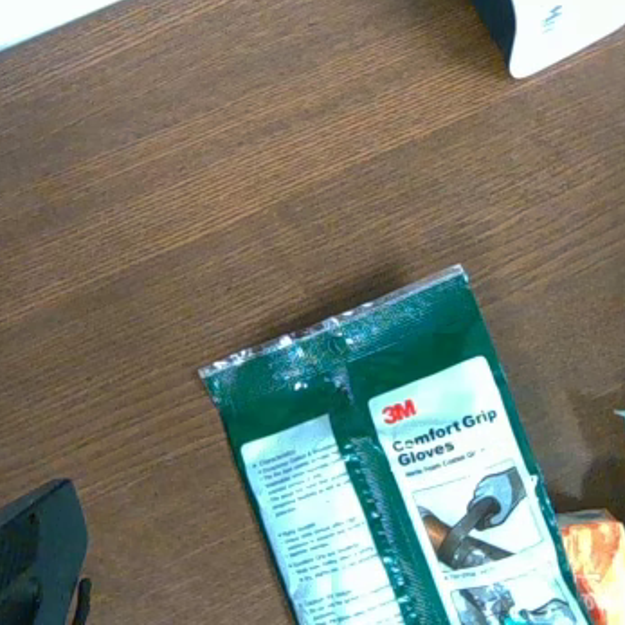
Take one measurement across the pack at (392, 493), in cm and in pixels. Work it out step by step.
Real size ≈ 13.1 cm
Edge pixels: (269, 542), (526, 442)
Apparent size = √((526 - 269)² + (542 - 442)²) = 276 px
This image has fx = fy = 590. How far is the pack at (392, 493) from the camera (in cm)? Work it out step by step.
Depth = focal length · real size / apparent size = 590 · 13.1 / 276 = 28.0 cm
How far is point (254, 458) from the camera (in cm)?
28.6
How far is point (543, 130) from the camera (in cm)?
32.3
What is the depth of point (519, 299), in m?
0.31
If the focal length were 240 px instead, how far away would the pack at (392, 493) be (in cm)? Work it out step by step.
Depth = focal length · real size / apparent size = 240 · 13.1 / 276 = 11.4 cm
